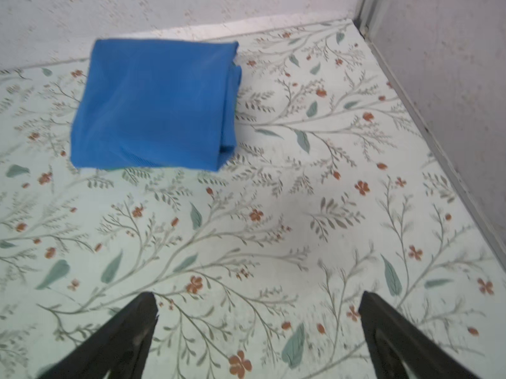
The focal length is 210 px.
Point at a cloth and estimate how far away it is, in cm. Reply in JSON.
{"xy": [154, 116], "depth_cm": 21.9}
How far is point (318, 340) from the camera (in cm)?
18.8
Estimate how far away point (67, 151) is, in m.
0.292
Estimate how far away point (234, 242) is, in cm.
22.8
